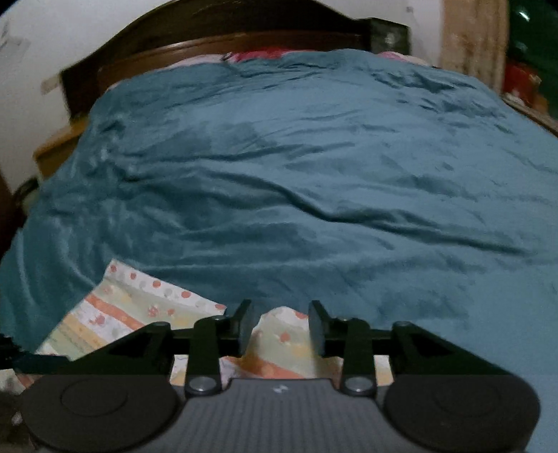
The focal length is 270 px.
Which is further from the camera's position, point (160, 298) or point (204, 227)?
point (204, 227)

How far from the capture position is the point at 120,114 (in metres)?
0.869

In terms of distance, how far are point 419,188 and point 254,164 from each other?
237mm

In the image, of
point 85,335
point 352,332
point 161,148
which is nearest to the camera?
point 352,332

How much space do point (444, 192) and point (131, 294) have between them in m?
0.401

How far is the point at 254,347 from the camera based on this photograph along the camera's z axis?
6.08 inches

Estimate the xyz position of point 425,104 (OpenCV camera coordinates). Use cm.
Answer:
(44.7, -38.3, 66.6)

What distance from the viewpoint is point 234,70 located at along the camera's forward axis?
3.774ft

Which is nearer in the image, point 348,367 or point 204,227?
point 348,367

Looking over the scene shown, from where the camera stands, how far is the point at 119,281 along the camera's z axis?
235 mm

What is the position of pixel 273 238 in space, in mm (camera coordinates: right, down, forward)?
(-6, 12, 267)

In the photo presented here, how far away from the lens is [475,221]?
0.259 meters

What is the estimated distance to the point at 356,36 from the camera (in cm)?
155.6

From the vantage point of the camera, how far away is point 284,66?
3.950 feet

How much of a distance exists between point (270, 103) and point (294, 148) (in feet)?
1.075

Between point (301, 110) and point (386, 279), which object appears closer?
point (386, 279)

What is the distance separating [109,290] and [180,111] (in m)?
0.686

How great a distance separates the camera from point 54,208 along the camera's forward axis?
0.405m

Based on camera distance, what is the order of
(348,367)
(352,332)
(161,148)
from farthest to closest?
(161,148), (352,332), (348,367)

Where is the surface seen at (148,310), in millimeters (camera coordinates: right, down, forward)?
(-116, 73, 207)

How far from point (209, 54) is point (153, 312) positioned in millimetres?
1621

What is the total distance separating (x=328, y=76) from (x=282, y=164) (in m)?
0.871

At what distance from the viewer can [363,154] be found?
0.399 m
